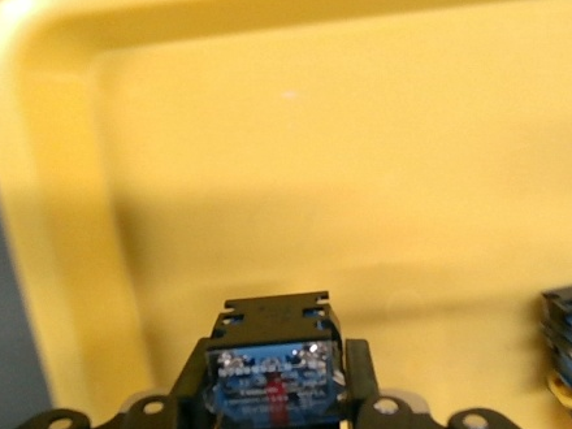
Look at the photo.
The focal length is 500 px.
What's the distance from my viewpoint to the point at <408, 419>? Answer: It's roughly 113 millimeters from the lens.
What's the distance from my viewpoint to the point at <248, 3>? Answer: It's roughly 160 millimeters from the lens.
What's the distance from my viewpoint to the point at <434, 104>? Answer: It's roughly 183 millimeters from the lens.
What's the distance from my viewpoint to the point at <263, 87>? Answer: It's roughly 183 millimeters from the lens.
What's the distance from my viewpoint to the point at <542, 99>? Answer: It's roughly 182 millimeters from the lens.
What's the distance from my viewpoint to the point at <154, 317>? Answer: It's roughly 209 millimeters from the lens.
